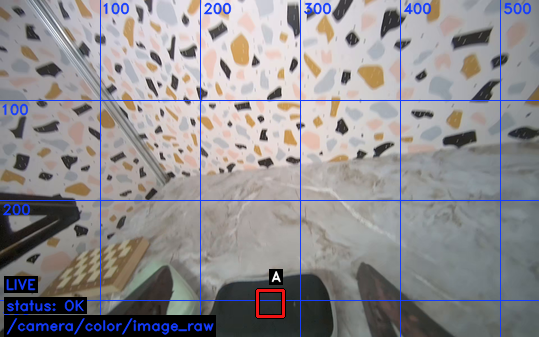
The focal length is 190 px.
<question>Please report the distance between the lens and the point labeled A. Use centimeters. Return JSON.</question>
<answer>{"value_cm": 26.6}</answer>
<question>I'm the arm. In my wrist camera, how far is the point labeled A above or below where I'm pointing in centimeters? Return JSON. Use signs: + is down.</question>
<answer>{"down_cm": 19.2}</answer>
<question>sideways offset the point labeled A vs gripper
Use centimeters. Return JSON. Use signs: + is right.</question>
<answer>{"right_cm": 0.7}</answer>
